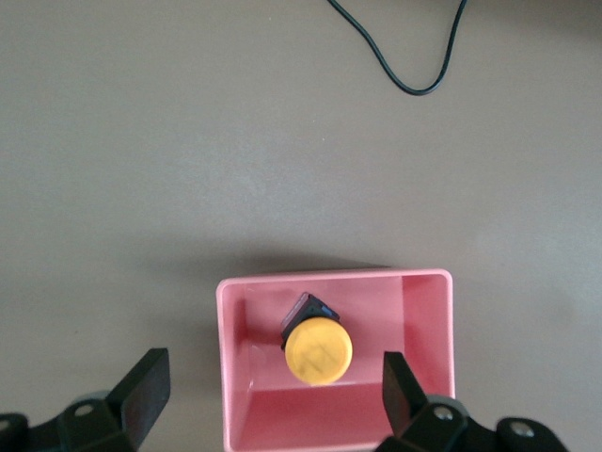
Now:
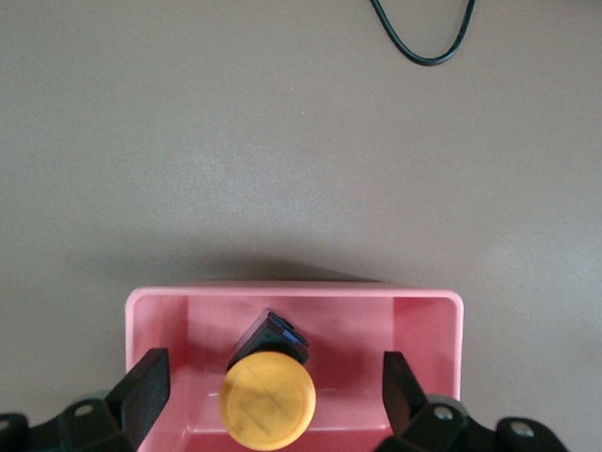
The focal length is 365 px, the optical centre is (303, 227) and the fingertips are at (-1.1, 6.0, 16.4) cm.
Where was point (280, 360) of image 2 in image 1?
[326, 323]
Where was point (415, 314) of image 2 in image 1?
[417, 289]
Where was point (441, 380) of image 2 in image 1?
[439, 342]
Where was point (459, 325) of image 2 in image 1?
[450, 295]
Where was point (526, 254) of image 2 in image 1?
[505, 239]
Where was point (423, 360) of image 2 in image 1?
[426, 323]
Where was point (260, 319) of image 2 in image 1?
[301, 300]
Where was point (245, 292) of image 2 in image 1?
[293, 278]
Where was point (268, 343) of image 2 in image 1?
[312, 315]
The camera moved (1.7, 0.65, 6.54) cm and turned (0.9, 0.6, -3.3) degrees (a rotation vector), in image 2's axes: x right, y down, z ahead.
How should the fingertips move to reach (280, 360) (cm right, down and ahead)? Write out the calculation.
In image 1: (326, 323)
Lens distortion: small
Without the rotation = (326, 323) rotated by (-0.9, -0.6, 3.3) degrees = (317, 330)
Parallax in x = 317 - 280 = 37 px
Pixels from centre = 317 - 303 = 14 px
Depth = (focal length × move right - pixels from centre × move ahead) / parallax = (365 × 1.7 - 14 × 6.54) / 37 = (620.5 - 91.56) / 37 = 528.94 / 37 = 14.3 cm
Right of the camera = (x - centre x) × depth / focal length = (280 - 303) × 14.3 / 365 = -0.9 cm
Down from the camera = (y - centre y) × depth / focal length = (360 - 227) × 14.3 / 365 = 5.2 cm
Offset = (right, down, depth) - fingertips = (-0.9, 5.2, 14.3) - (-1.1, 6.0, 16.4) = (0.2, -0.8, -2.1) cm
Is that point where the fingertips would close? yes
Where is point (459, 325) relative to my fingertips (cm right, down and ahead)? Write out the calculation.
In image 1: (450, 295)
Lens distortion: small
Without the rotation = (450, 295) rotated by (-0.9, -0.6, 3.3) degrees = (442, 309)
Parallax in x = 442 - 459 = -17 px
Pixels from centre = 442 - 303 = 139 px
Depth = (focal length × move right - pixels from centre × move ahead) / parallax = (365 × 1.7 - 139 × 6.54) / (-17) = (620.5 - 909.06) / (-17) = -288.56 / (-17) = 17.0 cm
Right of the camera = (x - centre x) × depth / focal length = (459 - 303) × 17.0 / 365 = 7.3 cm
Down from the camera = (y - centre y) × depth / focal length = (325 - 227) × 17.0 / 365 = 4.6 cm
Offset = (right, down, depth) - fingertips = (7.3, 4.6, 17.0) - (-1.1, 6.0, 16.4) = (8.4, -1.4, 0.6) cm
Is that point where the fingertips would close? no
